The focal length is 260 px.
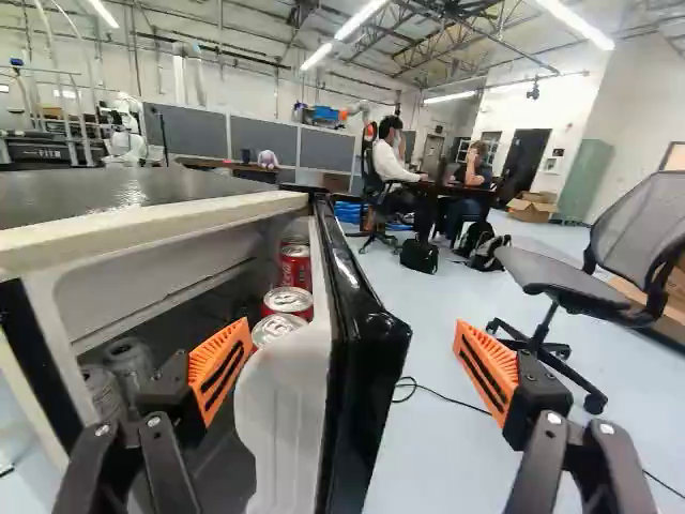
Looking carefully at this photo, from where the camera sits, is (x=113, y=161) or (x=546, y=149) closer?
(x=113, y=161)

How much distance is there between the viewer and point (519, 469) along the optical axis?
0.085m

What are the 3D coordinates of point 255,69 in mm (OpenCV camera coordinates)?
(-2174, -4378, 5654)

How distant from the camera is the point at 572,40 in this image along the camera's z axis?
492.9 centimetres

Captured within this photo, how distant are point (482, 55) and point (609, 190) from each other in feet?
14.148

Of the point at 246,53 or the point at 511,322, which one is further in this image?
the point at 246,53

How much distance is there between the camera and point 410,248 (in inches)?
94.93

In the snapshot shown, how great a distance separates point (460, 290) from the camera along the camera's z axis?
6.958ft

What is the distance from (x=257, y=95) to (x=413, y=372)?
22.534 feet

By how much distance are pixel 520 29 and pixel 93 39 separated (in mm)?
8381

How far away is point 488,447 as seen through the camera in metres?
0.909

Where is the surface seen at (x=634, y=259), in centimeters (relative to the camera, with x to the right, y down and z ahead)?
(112.0, -2.4, 99.2)

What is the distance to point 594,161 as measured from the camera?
5.307 m

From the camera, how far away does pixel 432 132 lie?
7.306 m

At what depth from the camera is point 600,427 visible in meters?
0.097

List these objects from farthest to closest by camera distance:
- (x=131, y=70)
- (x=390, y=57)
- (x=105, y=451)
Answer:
(x=390, y=57), (x=131, y=70), (x=105, y=451)

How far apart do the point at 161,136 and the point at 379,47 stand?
20.290ft

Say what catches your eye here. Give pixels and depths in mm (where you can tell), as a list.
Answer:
- door [359,354]
- office chair [567,283]: 994 mm
